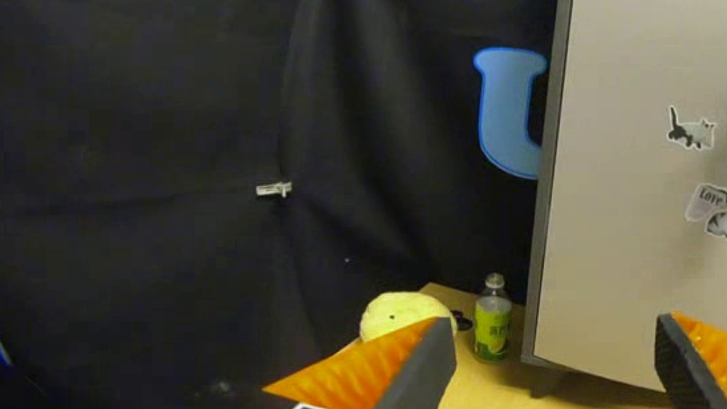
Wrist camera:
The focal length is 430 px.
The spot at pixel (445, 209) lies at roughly 0.978 meters from the camera.
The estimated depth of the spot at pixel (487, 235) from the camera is 0.934 meters.
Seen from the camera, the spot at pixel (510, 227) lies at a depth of 0.896 meters.
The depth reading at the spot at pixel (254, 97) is 0.966 meters.
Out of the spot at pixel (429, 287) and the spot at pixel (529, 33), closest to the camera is the spot at pixel (529, 33).
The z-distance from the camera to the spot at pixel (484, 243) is 0.943 meters.
